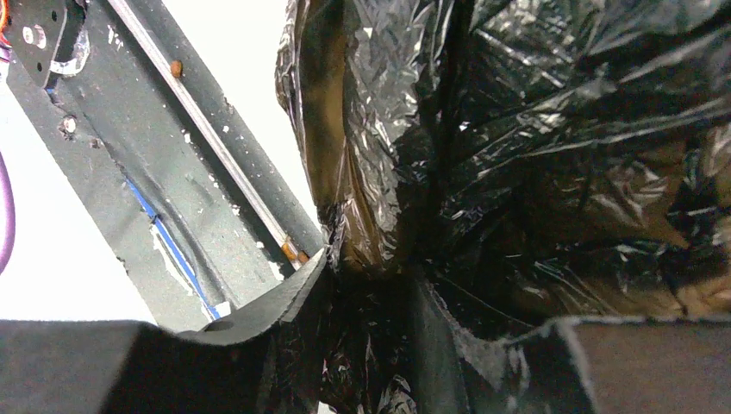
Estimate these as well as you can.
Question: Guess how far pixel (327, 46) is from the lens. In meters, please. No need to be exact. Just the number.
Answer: 0.10

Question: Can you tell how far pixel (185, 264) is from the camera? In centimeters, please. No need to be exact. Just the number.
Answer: 23

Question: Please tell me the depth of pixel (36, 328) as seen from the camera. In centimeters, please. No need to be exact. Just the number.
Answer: 3

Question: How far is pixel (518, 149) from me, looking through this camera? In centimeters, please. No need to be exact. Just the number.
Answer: 10

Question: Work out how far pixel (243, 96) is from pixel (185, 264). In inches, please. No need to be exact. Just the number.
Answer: 4

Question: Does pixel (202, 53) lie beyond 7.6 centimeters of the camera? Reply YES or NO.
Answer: YES

